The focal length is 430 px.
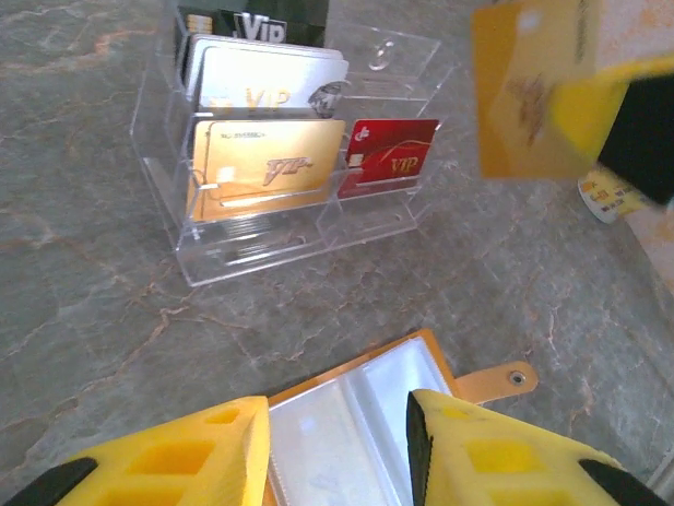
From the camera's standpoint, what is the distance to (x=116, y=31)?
0.282 metres

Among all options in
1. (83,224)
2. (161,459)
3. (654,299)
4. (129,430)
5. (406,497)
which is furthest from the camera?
(654,299)

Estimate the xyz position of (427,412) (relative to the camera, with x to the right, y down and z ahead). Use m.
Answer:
(0.017, 0.029, 0.078)

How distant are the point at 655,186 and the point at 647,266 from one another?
1.685 feet

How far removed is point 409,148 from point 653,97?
15.9 cm

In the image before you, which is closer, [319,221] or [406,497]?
[406,497]

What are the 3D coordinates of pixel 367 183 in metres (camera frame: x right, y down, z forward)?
(0.021, -0.048, 0.298)

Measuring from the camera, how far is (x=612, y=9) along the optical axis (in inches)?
25.61

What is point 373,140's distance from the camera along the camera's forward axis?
0.909ft

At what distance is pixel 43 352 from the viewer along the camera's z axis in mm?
185

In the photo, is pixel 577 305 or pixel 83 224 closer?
pixel 83 224

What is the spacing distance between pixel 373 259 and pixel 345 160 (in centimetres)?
8.1

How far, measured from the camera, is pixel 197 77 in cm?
19.0

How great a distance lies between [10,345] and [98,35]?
20.3 cm

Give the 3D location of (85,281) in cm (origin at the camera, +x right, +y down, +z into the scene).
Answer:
(-12.2, 1.4, 20.6)

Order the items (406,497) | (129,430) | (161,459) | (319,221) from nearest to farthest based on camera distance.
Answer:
(161,459), (129,430), (406,497), (319,221)

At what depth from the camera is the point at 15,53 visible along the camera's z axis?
0.781 feet

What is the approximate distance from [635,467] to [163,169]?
0.455m

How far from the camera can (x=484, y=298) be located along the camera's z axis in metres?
0.366

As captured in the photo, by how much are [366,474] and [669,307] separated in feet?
1.794

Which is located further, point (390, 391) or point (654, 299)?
point (654, 299)

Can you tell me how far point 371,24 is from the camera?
0.471m

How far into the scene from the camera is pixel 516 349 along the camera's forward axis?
1.180 feet
